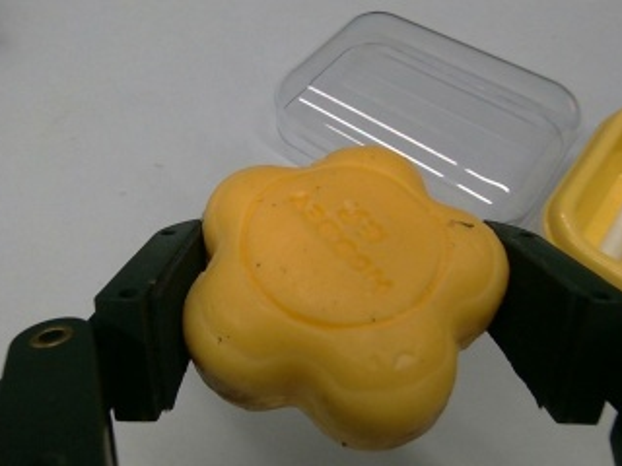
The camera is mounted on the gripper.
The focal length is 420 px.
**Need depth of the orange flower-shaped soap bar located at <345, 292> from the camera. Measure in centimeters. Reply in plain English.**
6.8 cm, roughly.

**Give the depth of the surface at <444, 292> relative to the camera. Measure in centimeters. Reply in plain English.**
The camera is 7.1 cm from the surface at <444, 292>.

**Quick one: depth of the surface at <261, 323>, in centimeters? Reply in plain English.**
It's about 6.7 cm away.

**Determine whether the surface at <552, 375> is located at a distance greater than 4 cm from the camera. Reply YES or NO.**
YES

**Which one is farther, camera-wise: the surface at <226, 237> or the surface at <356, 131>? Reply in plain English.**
The surface at <356, 131> is further.

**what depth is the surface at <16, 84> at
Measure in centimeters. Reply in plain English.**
Estimated at 24.3 cm.

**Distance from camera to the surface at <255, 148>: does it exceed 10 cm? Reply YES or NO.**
YES

